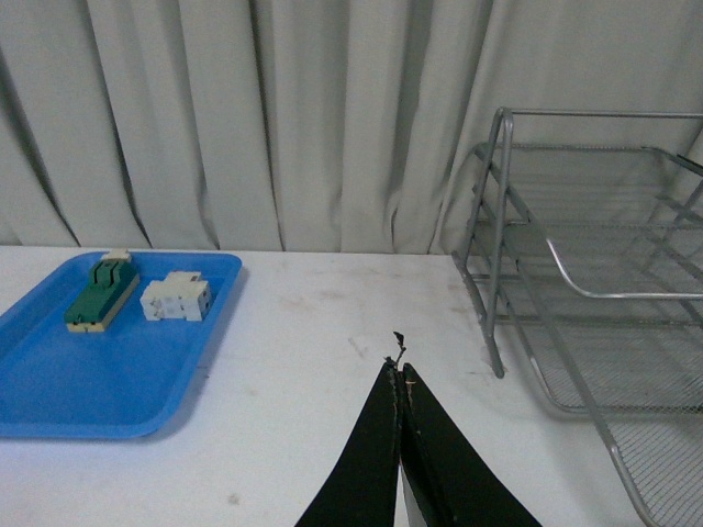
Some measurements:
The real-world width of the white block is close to 9.0 cm.
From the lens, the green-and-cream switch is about 59.9 cm away.
